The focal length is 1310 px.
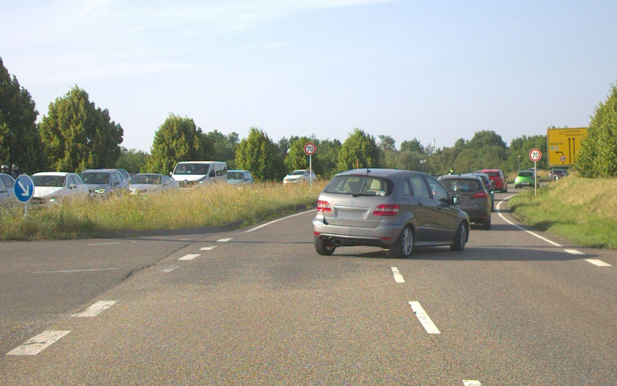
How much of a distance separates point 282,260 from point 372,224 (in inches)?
66.4

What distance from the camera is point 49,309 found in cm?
1436

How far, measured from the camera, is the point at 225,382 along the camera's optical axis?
953cm

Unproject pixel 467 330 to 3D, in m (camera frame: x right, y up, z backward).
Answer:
(1.56, -1.34, -12.84)

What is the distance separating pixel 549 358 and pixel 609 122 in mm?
66916

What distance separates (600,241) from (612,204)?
11.8 metres

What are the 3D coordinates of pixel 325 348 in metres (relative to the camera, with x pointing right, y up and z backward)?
(0.15, -1.33, -11.33)

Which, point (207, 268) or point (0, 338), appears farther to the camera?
point (207, 268)

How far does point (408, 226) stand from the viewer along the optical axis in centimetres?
2313

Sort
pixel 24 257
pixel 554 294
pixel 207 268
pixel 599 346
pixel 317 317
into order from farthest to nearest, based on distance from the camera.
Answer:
pixel 24 257 → pixel 207 268 → pixel 554 294 → pixel 317 317 → pixel 599 346

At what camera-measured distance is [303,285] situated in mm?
17558

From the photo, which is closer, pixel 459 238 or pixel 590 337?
pixel 590 337

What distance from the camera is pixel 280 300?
15555 millimetres

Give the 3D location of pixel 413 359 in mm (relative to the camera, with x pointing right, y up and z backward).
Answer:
(855, -1349, -10749)

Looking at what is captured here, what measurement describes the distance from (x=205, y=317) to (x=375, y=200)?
376 inches

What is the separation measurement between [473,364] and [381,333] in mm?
2126

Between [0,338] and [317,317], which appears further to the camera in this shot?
[317,317]

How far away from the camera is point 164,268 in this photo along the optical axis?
2037cm

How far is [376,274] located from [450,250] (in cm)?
605

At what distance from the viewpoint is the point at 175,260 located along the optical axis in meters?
22.2

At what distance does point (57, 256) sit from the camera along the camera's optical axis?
22778 mm

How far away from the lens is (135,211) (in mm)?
31460

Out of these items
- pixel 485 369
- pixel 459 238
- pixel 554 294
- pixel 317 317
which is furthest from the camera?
pixel 459 238
